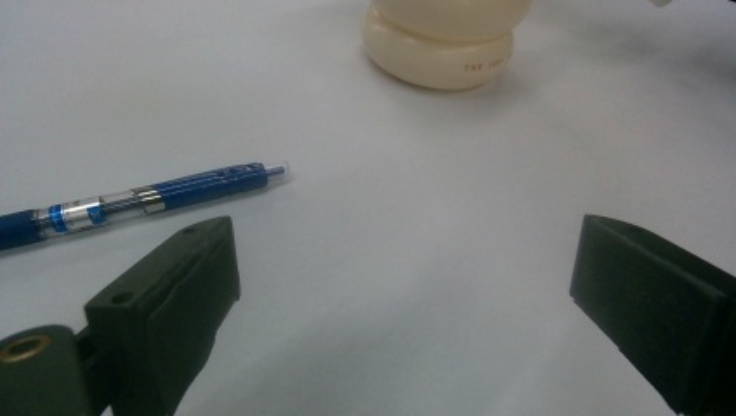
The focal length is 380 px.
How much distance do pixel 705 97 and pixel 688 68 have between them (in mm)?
46

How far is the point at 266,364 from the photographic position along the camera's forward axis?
124mm

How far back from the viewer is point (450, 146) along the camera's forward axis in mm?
209

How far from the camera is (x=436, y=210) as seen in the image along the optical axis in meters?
0.177

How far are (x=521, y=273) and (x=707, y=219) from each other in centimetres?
11.6

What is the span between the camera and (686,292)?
6.4cm

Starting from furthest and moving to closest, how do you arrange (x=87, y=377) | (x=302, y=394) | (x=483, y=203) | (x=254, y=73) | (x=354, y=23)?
(x=354, y=23)
(x=254, y=73)
(x=483, y=203)
(x=302, y=394)
(x=87, y=377)

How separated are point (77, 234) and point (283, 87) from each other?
13.4cm

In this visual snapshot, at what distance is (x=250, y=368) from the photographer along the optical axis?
4.83 inches

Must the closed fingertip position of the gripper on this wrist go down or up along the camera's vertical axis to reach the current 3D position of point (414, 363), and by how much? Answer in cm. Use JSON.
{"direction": "down", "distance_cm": 4.6}

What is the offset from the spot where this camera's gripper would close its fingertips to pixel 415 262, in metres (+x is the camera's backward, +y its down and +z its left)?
(-0.043, 0.015, -0.010)

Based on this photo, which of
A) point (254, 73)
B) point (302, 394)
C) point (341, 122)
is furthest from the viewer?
point (254, 73)

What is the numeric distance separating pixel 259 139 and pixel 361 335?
117 millimetres

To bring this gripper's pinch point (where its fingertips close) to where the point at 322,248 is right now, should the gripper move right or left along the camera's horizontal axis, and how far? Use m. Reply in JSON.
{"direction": "left", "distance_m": 0.029}

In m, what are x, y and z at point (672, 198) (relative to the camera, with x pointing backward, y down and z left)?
(-0.199, -0.005, -0.162)

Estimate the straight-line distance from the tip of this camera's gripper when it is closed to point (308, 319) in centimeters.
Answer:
5.1

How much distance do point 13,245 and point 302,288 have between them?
0.108m

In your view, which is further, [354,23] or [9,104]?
[354,23]

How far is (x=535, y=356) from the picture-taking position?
0.135m

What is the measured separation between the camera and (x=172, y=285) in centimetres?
6.5

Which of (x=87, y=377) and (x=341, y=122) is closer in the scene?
(x=87, y=377)

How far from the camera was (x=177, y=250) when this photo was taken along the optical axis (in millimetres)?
74

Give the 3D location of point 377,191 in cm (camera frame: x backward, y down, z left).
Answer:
(-18.1, -0.8, -0.4)

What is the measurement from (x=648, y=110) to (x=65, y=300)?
340mm

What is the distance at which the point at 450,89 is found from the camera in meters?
0.238

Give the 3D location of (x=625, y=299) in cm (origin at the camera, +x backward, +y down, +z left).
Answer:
(-7.7, 1.9, -5.3)

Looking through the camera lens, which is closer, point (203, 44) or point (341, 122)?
point (341, 122)
